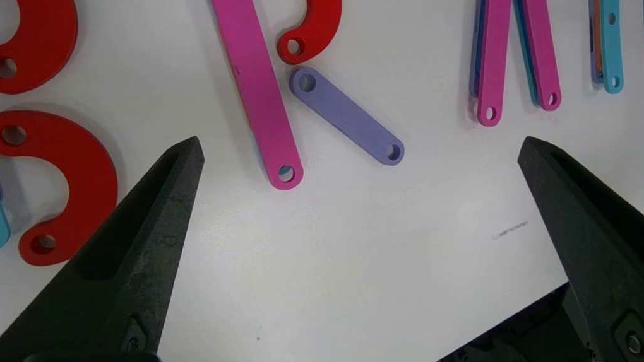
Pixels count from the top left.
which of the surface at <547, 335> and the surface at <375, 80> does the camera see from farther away surface at <547, 335>
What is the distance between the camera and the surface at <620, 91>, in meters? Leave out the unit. 0.345
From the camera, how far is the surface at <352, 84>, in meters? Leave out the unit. 0.245
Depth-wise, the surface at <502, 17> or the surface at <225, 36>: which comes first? surface at <225, 36>
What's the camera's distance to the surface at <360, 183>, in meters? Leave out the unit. 0.258
